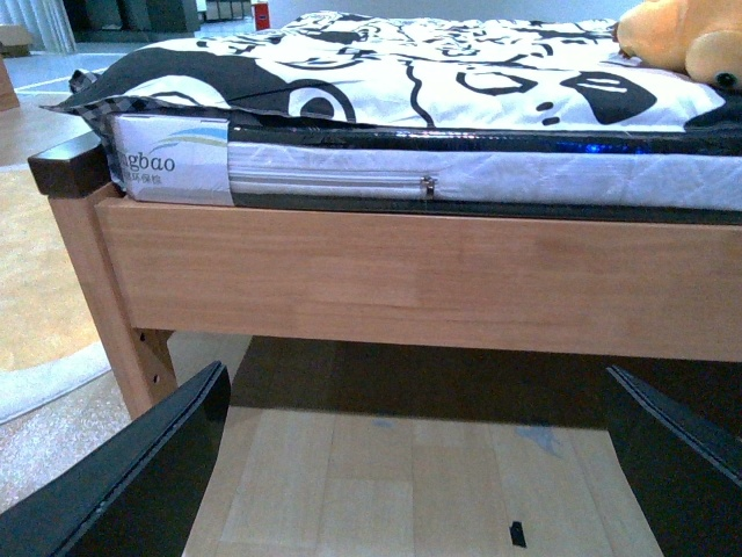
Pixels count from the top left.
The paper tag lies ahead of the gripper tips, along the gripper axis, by 37.3 cm.
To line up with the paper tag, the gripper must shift left.
